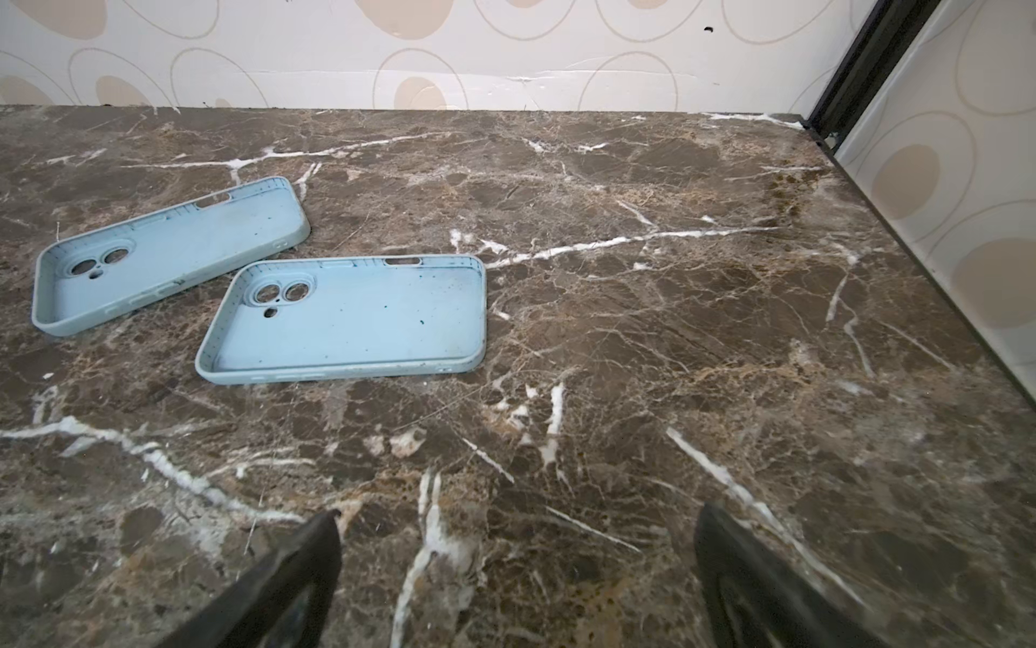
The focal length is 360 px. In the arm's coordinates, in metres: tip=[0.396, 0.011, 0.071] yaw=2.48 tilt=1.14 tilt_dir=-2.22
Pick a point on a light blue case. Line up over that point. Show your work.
Light blue case: at (386, 316)
Where the gripper would land: (517, 562)
Error right in the picture: about -0.075 m
Error up in the picture: about 0.114 m
Picture right, in the arm's axes = (cos(yaw), sin(yaw)) = (cos(2.48), sin(2.48)) = (-0.789, 0.614)
Picture up, in the arm's axes = (-sin(yaw), cos(yaw)) = (-0.614, -0.789)
Move = error right * picture right + error up * picture up = -0.075 * (-0.789, 0.614) + 0.114 * (-0.614, -0.789) = (-0.011, -0.136) m
Target = tip + move = (0.396, 0.011) + (-0.011, -0.136) = (0.385, -0.125) m
Distance to move = sqrt((-0.011)^2 + (-0.136)^2) = 0.136 m
Lined up before moving (within 0.02 m)? 0.136 >= 0.02, so no
